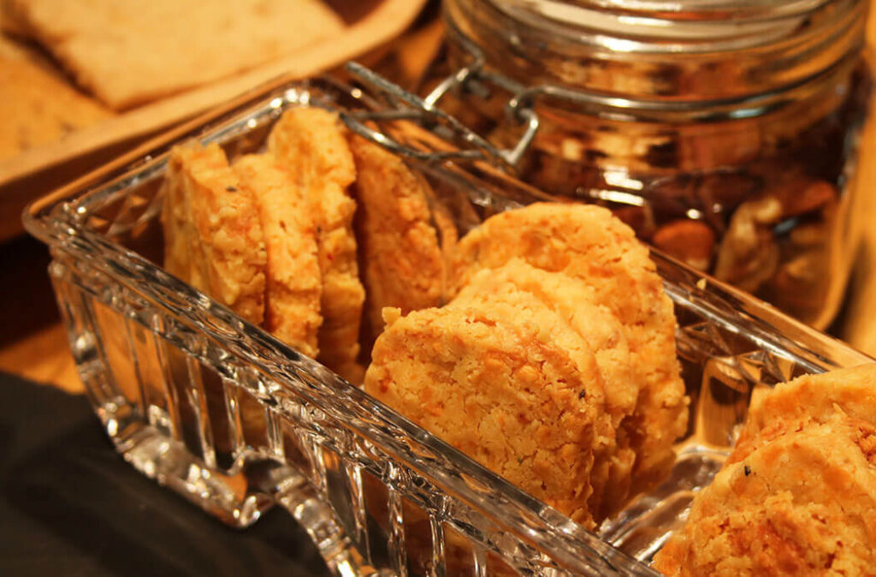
Not the length, the width: how wide is the golden brown cracker located at 612,289? Tell me briefly.
About 5.6 centimeters.
What's farther from the viewpoint: the golden brown cracker located at 612,289 or the brown nut located at 750,245? Answer in a sentence.
The brown nut is farther.
Find the distance between the golden brown cracker located at 612,289 and the metal clamp lid located at 441,118. Answer in a sentence.
They're about 6.9 centimeters apart.
